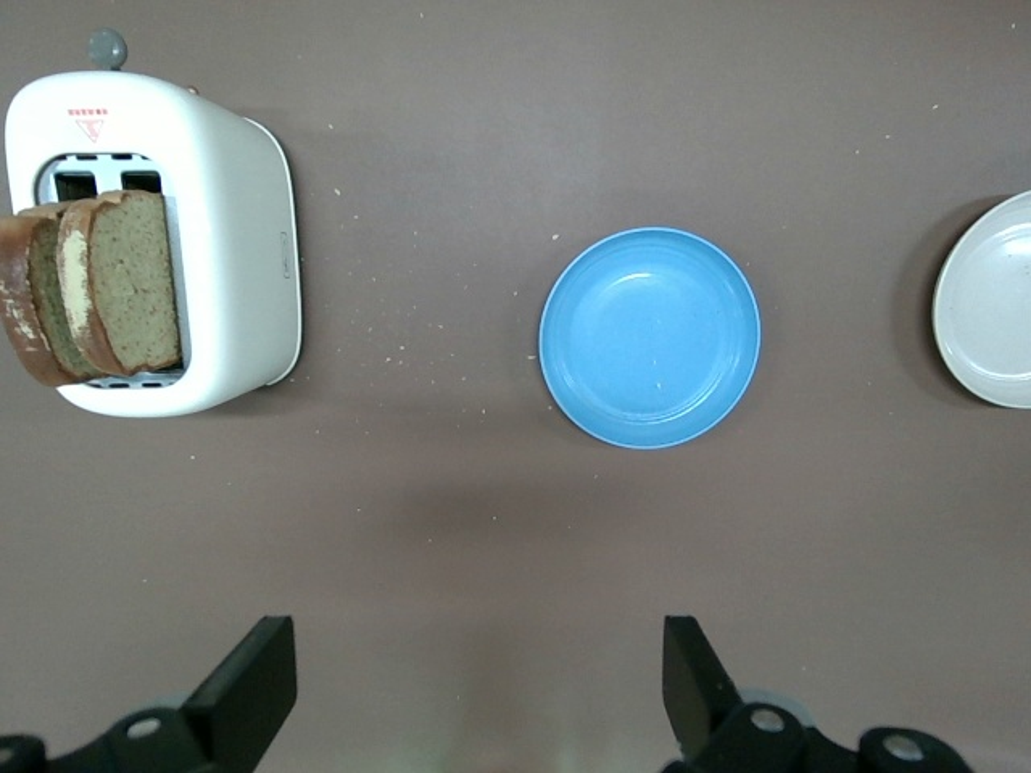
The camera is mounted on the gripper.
Prompt: A vertical line starts at the photo's centre and slides sideways. To cross the white toaster before reaching a side edge, which way should it slide, left or right?
Response: left

Prompt: Placing a thin print of this photo face down on a lightbox and looking down through the paper, which side would the white toaster appear on: right or left?
Response: right

